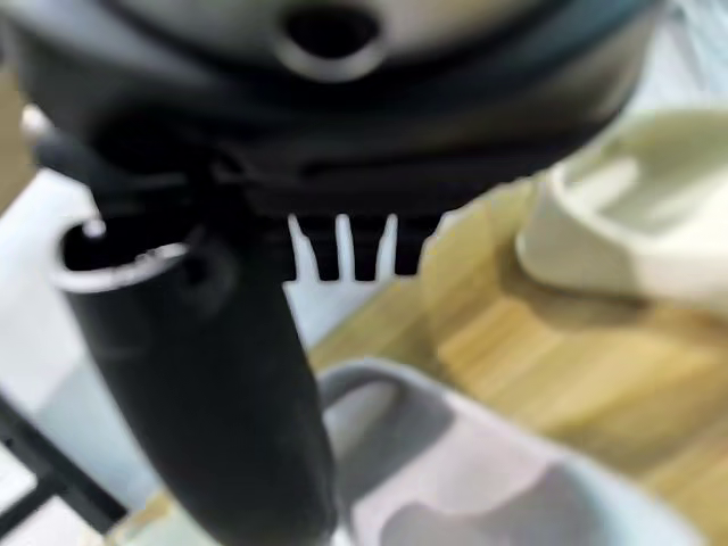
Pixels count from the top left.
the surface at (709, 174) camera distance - 13.8cm
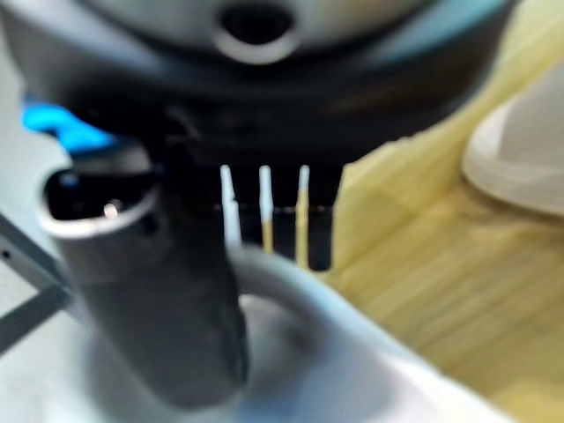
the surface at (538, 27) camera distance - 17.2cm
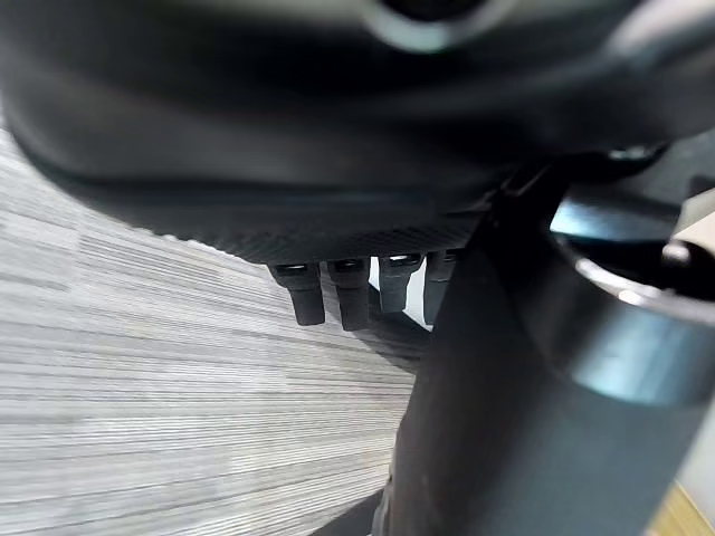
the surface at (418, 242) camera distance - 8.9cm
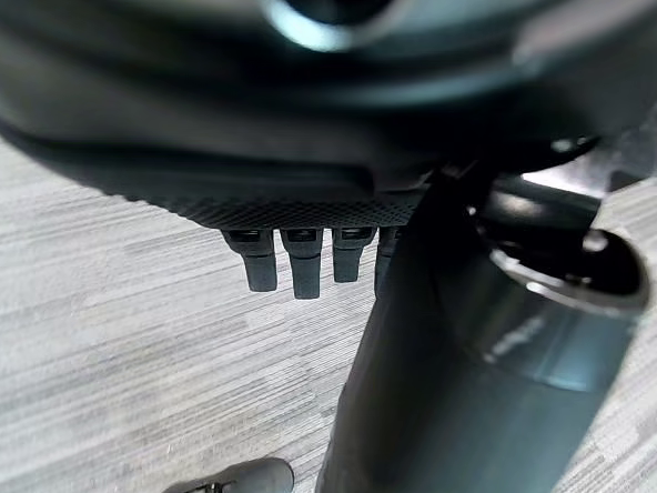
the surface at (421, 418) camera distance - 6.2cm
